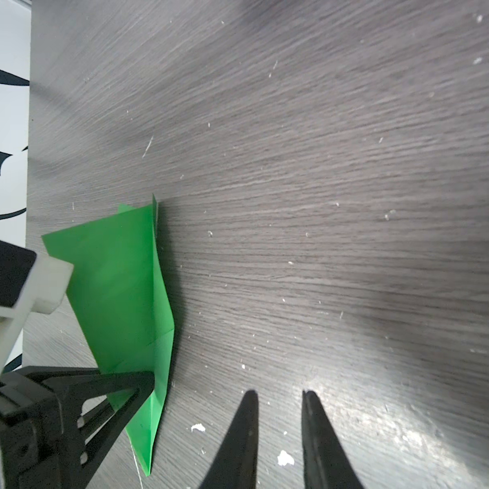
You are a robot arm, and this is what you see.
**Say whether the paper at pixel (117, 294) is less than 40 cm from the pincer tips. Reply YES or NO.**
YES

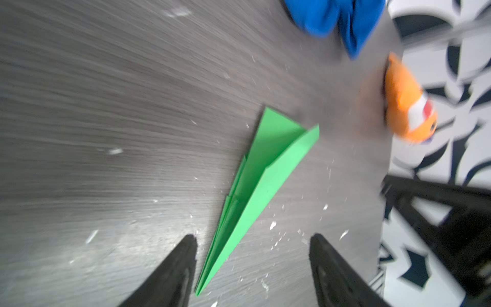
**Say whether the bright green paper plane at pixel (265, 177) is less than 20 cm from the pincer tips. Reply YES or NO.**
YES

